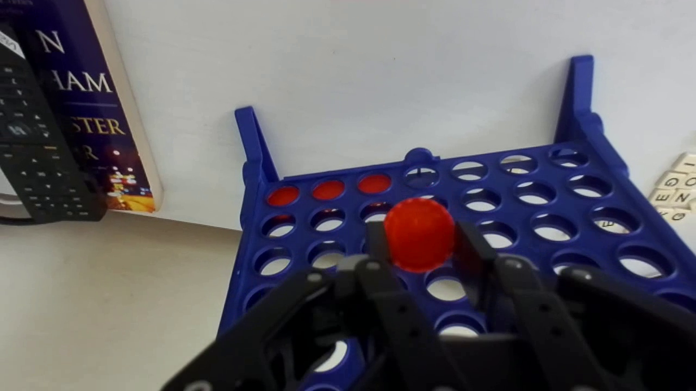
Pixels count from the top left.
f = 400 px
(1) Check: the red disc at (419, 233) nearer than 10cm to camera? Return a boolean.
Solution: false
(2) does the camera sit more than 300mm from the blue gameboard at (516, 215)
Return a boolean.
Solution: false
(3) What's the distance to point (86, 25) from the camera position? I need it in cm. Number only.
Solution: 25.0
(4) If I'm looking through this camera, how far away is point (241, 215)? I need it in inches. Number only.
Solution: 11.4
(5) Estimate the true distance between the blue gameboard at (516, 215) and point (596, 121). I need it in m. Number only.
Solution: 0.115
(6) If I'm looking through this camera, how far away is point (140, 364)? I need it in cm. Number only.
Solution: 35.0
